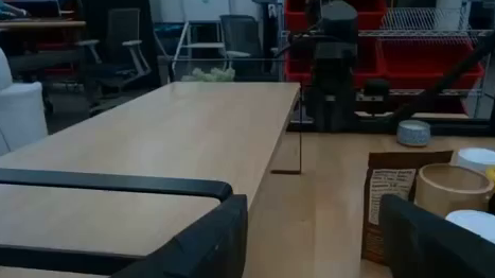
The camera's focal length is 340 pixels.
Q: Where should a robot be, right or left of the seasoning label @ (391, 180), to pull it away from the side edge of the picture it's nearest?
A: Left
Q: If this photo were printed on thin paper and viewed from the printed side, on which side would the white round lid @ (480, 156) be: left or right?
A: Right
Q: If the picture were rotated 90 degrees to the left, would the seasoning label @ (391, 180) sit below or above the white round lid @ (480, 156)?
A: Below
